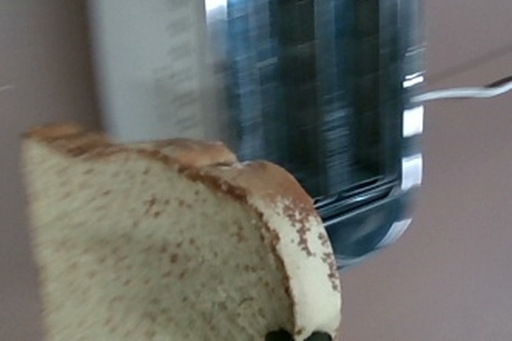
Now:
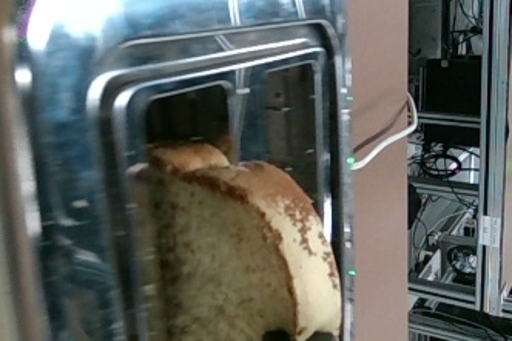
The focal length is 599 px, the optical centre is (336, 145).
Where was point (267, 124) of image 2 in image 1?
out of view
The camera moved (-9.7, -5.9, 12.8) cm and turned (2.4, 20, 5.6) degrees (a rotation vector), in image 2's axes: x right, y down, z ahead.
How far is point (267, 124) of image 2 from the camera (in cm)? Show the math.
Match in image 1: out of view, so can't triangulate
Estimated depth ≈ 20.7 cm
